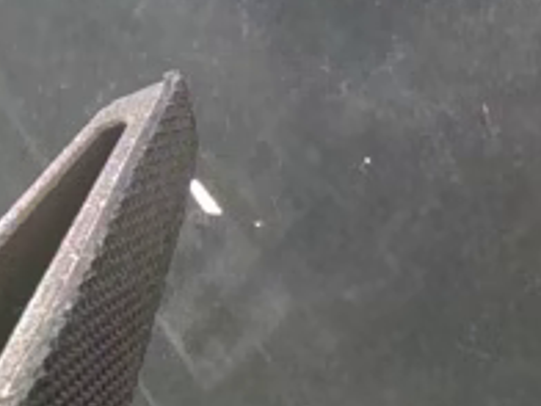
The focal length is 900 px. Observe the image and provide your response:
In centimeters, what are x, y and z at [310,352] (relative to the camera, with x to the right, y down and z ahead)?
(1.4, 4.8, 29.5)

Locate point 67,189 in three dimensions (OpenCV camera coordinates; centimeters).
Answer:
(-2.4, -0.2, 11.5)

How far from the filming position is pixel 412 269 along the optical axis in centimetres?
27.5

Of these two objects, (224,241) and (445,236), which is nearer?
(445,236)

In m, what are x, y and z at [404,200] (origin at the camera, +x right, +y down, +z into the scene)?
(0.042, -0.001, 0.275)

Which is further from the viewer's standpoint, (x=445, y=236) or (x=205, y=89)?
(x=205, y=89)

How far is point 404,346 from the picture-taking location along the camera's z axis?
0.907ft

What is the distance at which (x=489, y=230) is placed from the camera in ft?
0.85

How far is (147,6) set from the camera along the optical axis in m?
0.33

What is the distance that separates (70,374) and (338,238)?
196 mm

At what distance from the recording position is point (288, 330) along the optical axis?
29.9cm

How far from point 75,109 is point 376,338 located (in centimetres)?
14.3

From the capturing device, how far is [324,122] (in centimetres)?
29.0

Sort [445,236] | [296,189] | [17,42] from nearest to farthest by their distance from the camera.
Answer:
[445,236] < [296,189] < [17,42]

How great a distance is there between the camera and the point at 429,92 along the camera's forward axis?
0.27m

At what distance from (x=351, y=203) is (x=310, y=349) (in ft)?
0.16

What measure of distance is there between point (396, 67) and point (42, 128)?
0.475 feet

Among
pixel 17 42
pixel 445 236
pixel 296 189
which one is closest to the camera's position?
pixel 445 236

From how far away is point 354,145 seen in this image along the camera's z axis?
285 mm

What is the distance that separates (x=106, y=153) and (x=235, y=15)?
0.641 ft

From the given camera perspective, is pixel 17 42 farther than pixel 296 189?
Yes

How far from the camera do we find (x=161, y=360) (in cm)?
32.8

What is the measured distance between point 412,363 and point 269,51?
0.11 meters
